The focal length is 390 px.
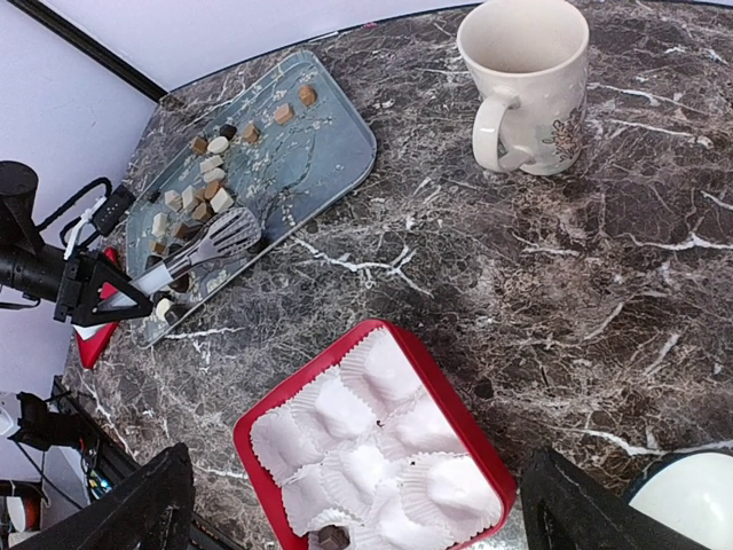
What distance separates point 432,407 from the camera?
0.279 m

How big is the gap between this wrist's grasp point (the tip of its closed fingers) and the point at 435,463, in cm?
21.2

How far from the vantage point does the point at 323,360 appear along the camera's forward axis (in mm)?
320

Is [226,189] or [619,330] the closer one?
[619,330]

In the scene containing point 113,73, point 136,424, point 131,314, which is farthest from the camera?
point 113,73

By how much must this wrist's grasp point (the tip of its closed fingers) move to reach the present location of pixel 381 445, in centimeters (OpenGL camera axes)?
(2.1, -8.2, -19.8)

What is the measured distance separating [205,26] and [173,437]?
27.40 inches

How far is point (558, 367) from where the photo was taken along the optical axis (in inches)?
10.57

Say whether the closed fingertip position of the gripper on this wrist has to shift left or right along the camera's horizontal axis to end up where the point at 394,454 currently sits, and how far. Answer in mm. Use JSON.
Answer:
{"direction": "right", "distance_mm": 30}

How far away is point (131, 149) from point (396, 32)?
69.1 cm

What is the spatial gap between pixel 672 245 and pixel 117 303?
51.5 cm

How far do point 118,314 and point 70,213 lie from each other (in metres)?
0.545

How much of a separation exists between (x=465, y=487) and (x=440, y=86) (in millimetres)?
404

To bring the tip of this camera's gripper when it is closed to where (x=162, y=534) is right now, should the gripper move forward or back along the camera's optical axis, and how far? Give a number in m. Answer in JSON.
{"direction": "back", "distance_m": 0.018}

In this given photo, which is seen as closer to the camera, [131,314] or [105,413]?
[131,314]

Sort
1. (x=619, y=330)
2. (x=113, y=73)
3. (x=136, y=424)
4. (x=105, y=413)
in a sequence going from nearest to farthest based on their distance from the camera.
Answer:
(x=619, y=330) < (x=136, y=424) < (x=105, y=413) < (x=113, y=73)

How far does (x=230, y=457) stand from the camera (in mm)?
391

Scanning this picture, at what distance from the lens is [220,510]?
0.376 metres

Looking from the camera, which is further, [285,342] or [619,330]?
[285,342]

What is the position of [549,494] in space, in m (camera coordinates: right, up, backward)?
(0.047, -0.053, -0.077)

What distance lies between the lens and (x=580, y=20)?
0.195 m

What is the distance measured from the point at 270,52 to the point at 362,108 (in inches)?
12.95

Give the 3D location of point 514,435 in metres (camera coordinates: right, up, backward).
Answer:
(0.123, -0.123, -0.269)

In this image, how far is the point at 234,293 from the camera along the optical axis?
1.504ft

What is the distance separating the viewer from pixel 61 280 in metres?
0.312

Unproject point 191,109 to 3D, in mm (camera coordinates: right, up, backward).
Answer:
(-326, 331, -689)

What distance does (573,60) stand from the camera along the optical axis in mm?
190
